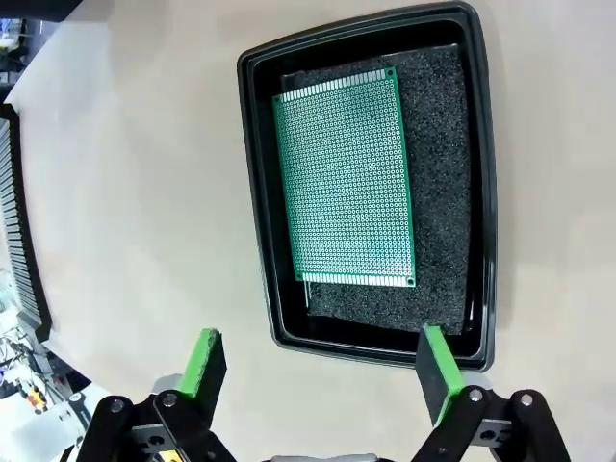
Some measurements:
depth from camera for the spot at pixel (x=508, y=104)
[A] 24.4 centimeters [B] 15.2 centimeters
B
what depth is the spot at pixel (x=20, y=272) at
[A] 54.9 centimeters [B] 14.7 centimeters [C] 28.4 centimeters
A
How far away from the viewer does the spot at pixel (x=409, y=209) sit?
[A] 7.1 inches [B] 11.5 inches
A
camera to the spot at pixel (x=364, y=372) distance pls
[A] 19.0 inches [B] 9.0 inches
B
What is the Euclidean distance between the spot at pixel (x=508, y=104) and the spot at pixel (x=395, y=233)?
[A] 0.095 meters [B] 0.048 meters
A
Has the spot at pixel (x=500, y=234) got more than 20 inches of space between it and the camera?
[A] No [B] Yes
A
